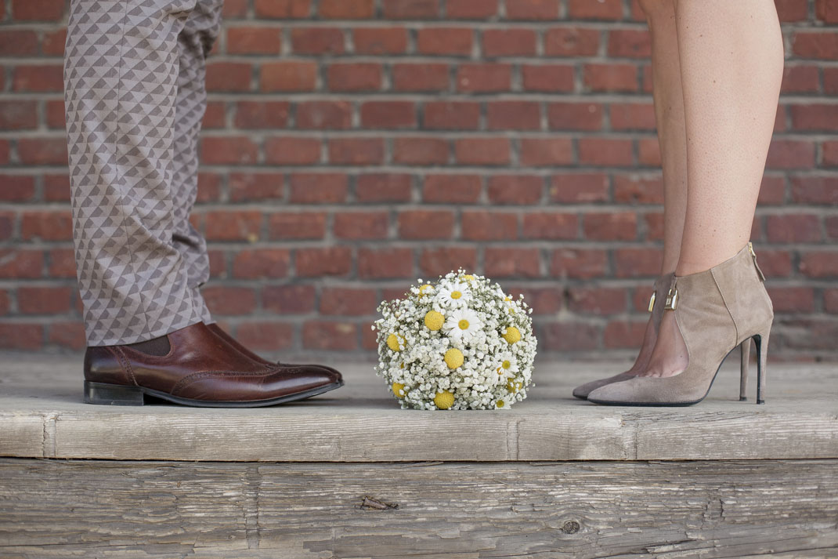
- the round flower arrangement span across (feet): 0.6
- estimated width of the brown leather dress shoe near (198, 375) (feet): 0.3
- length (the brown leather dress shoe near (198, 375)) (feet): 1.0
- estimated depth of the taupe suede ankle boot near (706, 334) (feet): 4.4
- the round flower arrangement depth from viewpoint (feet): 4.3
